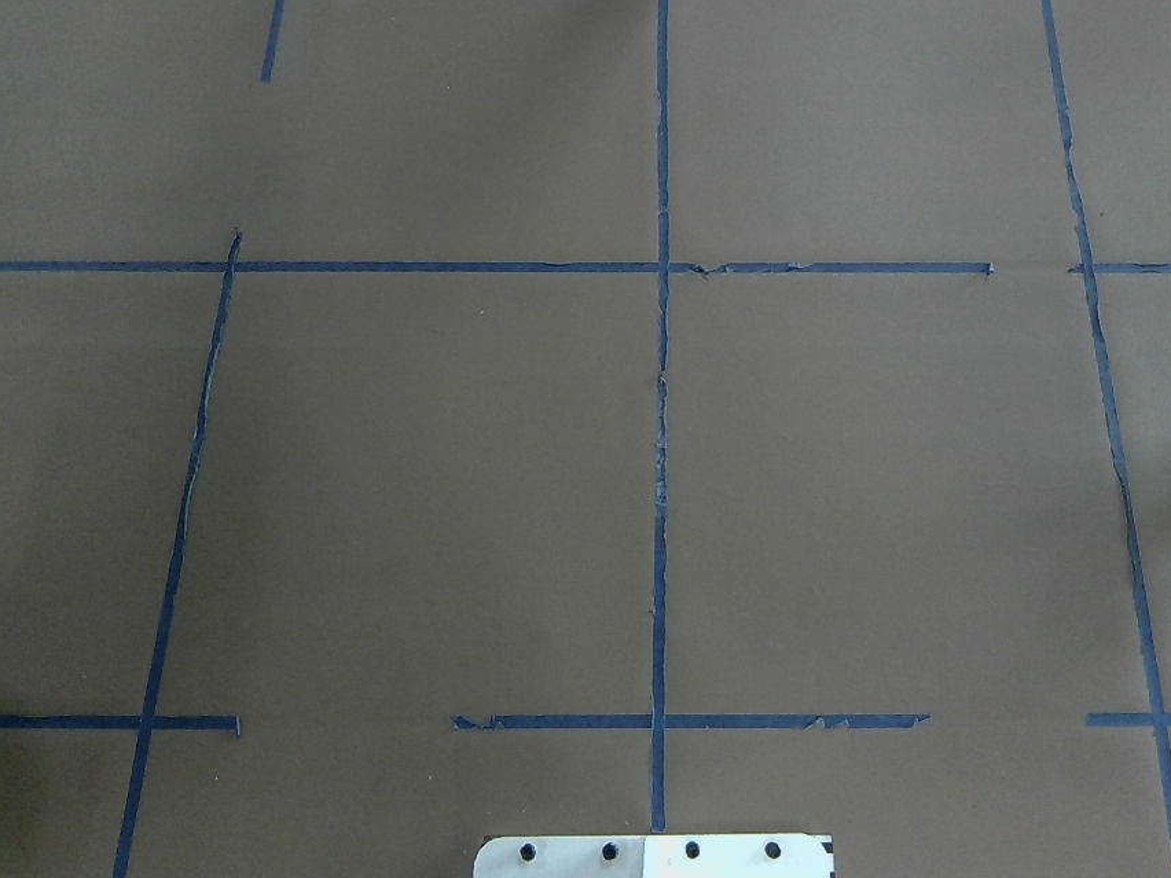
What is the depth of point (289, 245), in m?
0.90
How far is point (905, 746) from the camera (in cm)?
75.4
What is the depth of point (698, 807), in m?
0.73
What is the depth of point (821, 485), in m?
0.82
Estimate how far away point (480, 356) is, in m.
0.86
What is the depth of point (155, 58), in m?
0.98
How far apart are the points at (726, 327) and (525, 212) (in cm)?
22.9
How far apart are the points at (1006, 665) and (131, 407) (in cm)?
78.6
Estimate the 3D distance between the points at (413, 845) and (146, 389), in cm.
46.0
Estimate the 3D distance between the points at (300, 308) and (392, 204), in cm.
13.4
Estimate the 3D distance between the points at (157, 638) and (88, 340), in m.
0.29
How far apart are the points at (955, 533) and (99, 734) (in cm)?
70.9
